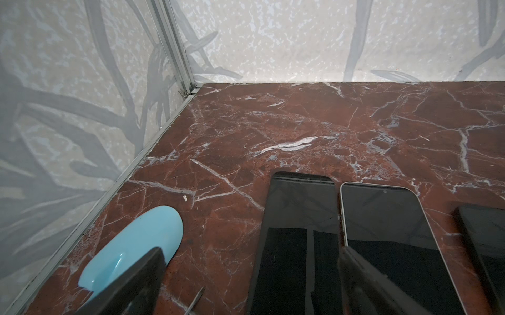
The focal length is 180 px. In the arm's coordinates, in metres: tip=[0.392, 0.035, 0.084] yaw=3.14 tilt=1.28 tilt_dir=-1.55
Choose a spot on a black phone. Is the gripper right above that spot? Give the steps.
Black phone: pixel (297, 239)
Spot straight below the gripper: (259, 288)
Error right in the picture ≈ 0.037 m
Error up in the picture ≈ 0.034 m
Picture right, in the arm's axes = (cos(yaw), sin(yaw)) = (cos(3.14), sin(3.14)) = (-1.000, 0.002)
Picture up, in the arm's axes = (-sin(yaw), cos(yaw)) = (-0.002, -1.000)
Move = error right × picture right + error up × picture up = 0.037 × (-1.000, 0.002) + 0.034 × (-0.002, -1.000) = (-0.037, -0.034) m
New position = tip + move = (0.392, 0.035) + (-0.037, -0.034) = (0.355, 0.001) m
Distance to move = √((-0.037)² + (-0.034)²) = 0.050 m
Lined up (within 0.02 m)? 0.050 ≥ 0.02, so no
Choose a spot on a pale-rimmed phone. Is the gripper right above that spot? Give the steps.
Pale-rimmed phone: pixel (388, 234)
Spot straight below the gripper: (259, 288)
Error right in the picture ≈ 0.117 m
Error up in the picture ≈ 0.034 m
Picture right, in the arm's axes = (cos(yaw), sin(yaw)) = (cos(3.14), sin(3.14)) = (-1.000, 0.002)
Picture up, in the arm's axes = (-sin(yaw), cos(yaw)) = (-0.002, -1.000)
Move = error right × picture right + error up × picture up = 0.117 × (-1.000, 0.002) + 0.034 × (-0.002, -1.000) = (-0.117, -0.034) m
New position = tip + move = (0.392, 0.035) + (-0.117, -0.034) = (0.275, 0.001) m
Distance to move = √((-0.117)² + (-0.034)²) = 0.122 m
Lined up (within 0.02 m)? 0.122 ≥ 0.02, so no
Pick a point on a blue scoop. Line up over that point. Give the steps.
Blue scoop: pixel (137, 239)
Spot straight below the gripper: (259, 288)
Error right in the picture ≈ -0.119 m
Error up in the picture ≈ 0.040 m
Picture right, in the arm's axes = (cos(yaw), sin(yaw)) = (cos(3.14), sin(3.14)) = (-1.000, 0.002)
Picture up, in the arm's axes = (-sin(yaw), cos(yaw)) = (-0.002, -1.000)
Move = error right × picture right + error up × picture up = -0.119 × (-1.000, 0.002) + 0.040 × (-0.002, -1.000) = (0.119, -0.040) m
New position = tip + move = (0.392, 0.035) + (0.119, -0.040) = (0.511, -0.005) m
Distance to move = √(0.119² + (-0.040)²) = 0.126 m
Lined up already (within 0.02 m)? 0.126 ≥ 0.02, so no
